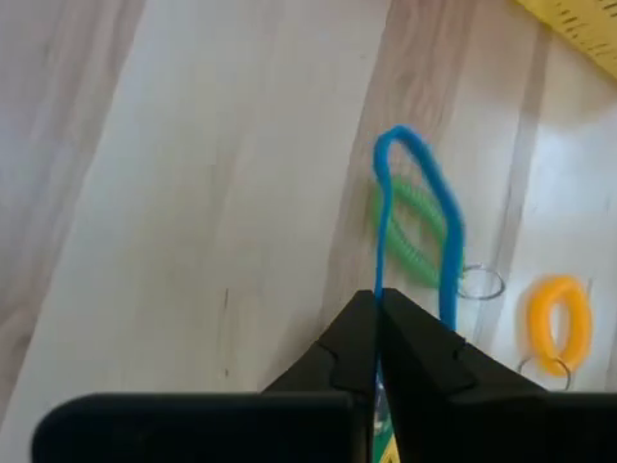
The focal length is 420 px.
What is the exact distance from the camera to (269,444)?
36mm

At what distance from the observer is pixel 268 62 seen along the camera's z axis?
156mm

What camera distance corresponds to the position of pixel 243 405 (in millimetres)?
35

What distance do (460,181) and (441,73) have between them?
51 millimetres

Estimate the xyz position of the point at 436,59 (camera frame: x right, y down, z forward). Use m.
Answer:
(0.059, -0.079, 0.187)

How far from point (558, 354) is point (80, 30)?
0.260 metres

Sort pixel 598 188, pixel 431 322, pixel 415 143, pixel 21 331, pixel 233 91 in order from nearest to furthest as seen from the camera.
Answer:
pixel 431 322 → pixel 21 331 → pixel 233 91 → pixel 415 143 → pixel 598 188

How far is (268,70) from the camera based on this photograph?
0.511 feet

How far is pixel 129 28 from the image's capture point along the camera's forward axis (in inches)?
5.43

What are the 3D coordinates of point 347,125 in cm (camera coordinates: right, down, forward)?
(1.6, -4.3, 16.9)

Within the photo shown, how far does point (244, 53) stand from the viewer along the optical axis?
152mm

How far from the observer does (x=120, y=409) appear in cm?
3.6

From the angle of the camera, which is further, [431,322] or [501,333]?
[501,333]

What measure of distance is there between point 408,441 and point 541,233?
0.182 m

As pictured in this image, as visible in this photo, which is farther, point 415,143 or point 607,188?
point 607,188

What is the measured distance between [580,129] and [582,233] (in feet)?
0.199

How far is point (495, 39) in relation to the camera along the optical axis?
20.1cm
